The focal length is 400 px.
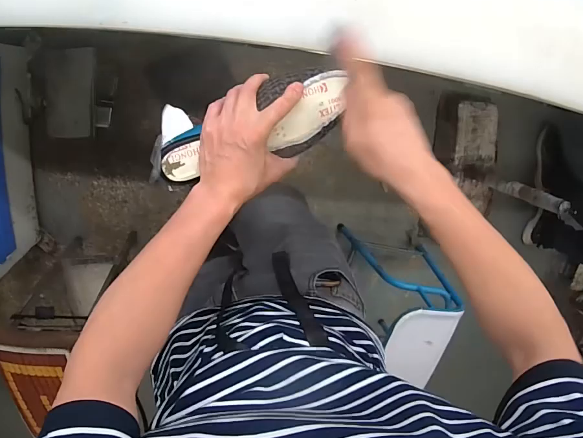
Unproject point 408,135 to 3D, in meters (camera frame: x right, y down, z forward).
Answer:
(0.115, -0.080, 0.372)

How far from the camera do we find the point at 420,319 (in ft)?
3.335

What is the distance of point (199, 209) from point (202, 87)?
2.907 ft

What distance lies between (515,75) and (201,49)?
0.924 m

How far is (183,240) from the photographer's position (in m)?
0.385

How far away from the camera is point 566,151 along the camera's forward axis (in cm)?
142.7

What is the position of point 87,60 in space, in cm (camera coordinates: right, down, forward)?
(-56.8, -41.6, 93.3)

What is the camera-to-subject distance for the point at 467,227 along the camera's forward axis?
1.188ft

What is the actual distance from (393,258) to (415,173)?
1.062m

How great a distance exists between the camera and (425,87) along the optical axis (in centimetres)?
135.6

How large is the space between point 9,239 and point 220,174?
0.906 meters

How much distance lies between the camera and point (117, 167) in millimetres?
1199

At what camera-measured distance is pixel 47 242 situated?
1.187 meters

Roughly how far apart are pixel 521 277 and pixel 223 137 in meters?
0.341

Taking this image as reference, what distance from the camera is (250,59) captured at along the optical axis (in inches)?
46.89

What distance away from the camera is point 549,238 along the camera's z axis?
4.863 ft

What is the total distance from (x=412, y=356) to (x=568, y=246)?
36.66 inches

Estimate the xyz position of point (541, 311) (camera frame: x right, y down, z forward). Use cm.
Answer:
(24.2, 10.1, 32.9)
